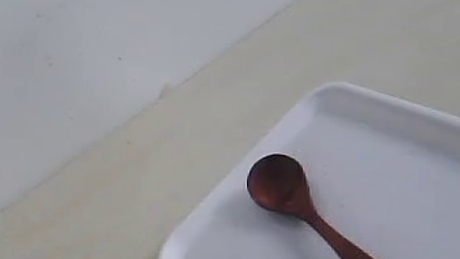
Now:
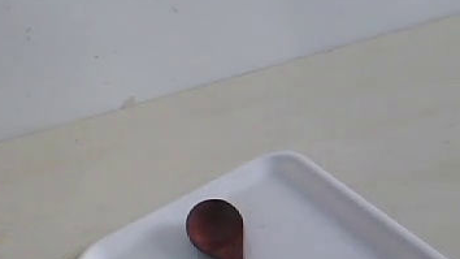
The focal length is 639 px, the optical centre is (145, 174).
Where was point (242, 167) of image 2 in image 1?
[287, 114]
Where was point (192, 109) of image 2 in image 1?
[226, 75]
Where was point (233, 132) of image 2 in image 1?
[270, 83]
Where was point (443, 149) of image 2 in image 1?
out of view
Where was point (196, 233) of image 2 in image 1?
[260, 194]
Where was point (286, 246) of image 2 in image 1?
[353, 178]
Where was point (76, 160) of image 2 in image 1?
[132, 163]
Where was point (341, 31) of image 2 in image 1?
out of view
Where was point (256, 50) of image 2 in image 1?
out of view
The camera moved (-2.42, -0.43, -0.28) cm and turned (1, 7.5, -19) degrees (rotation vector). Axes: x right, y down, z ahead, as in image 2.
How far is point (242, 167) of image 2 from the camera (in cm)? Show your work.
In image 1: (287, 114)
Lens distortion: small
With the camera's turn undone = (287, 114) rotated by (-1, -7.5, 19) degrees = (212, 161)
Shift in x = 212 - 242 = -30 px
Pixels from centre = 212 - 145 = 67 px
Depth = (focal length * move right - pixels from centre * move ahead) / shift = (639 * (-2.42) - 67 * (-0.28)) / (-30) = (-1546.38 - (-18.76)) / (-30) = -1527.62 / (-30) = 50.9 cm
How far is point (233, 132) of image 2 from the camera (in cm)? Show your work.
In image 1: (270, 83)
Lens distortion: small
With the camera's turn undone = (270, 83) rotated by (-1, -7.5, 19) degrees = (207, 127)
Shift in x = 207 - 233 = -26 px
Pixels from centre = 207 - 145 = 62 px
Depth = (focal length * move right - pixels from centre * move ahead) / shift = (639 * (-2.42) - 62 * (-0.28)) / (-26) = (-1546.38 - (-17.36)) / (-26) = -1529.02 / (-26) = 58.8 cm
